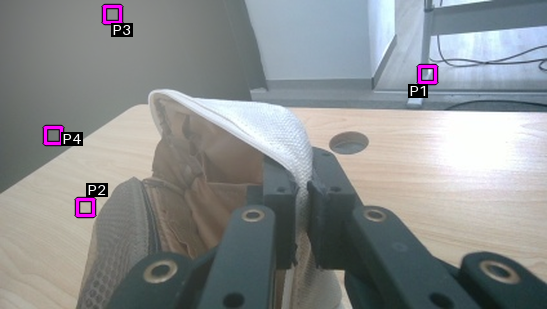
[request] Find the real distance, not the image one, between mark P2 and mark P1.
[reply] ~1687mm
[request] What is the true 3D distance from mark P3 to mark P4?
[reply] ~536mm
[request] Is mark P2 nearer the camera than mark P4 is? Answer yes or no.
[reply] yes
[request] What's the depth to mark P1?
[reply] ~1542mm
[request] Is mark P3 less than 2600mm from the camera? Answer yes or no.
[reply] yes
